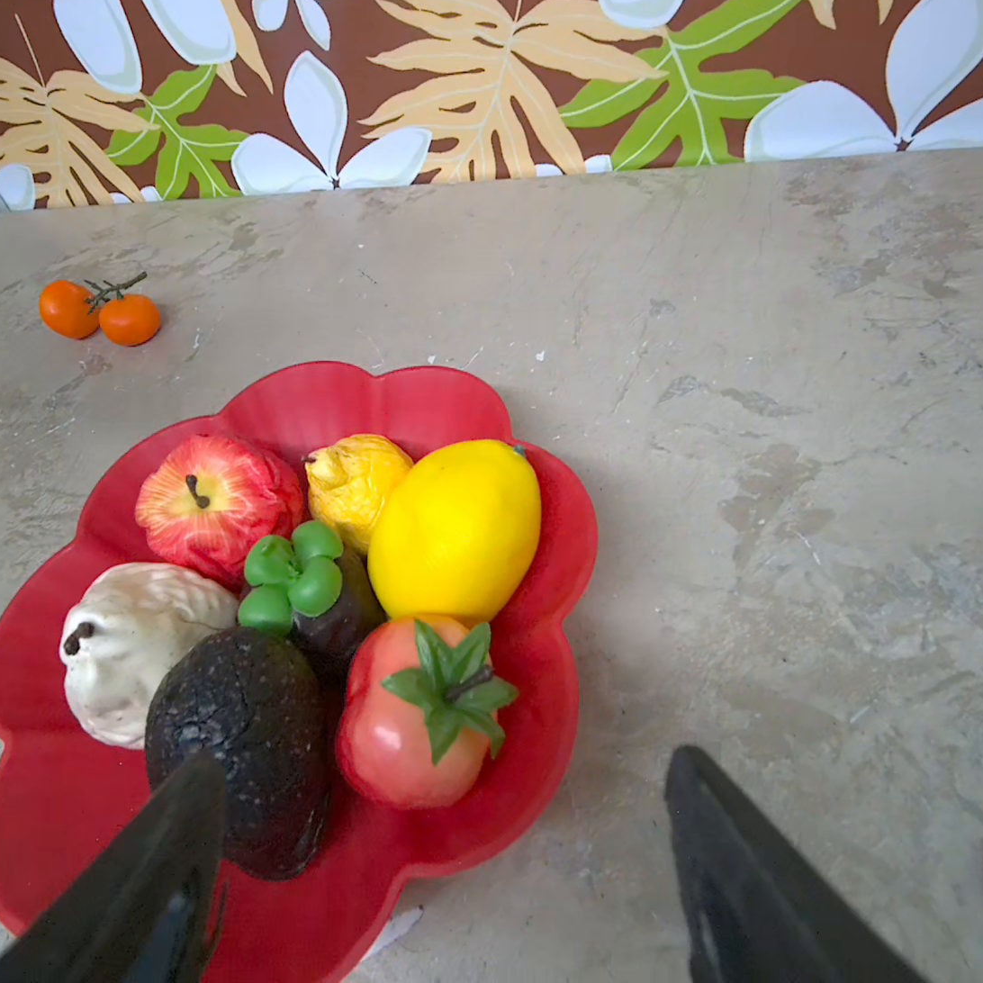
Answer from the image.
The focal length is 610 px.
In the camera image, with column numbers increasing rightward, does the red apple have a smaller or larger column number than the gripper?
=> Smaller.
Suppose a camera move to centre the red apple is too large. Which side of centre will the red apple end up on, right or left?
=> Right.
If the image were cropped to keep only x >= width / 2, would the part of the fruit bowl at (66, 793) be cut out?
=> Yes.
